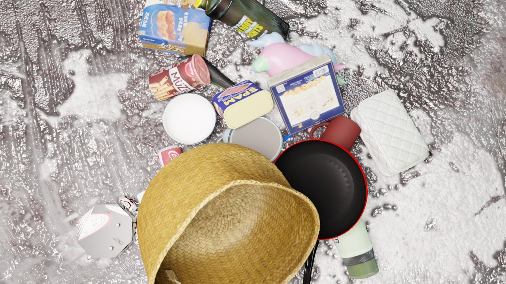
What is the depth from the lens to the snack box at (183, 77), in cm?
81.3
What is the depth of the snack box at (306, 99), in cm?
81.3
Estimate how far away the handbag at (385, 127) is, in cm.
87.1
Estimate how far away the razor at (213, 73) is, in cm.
86.5
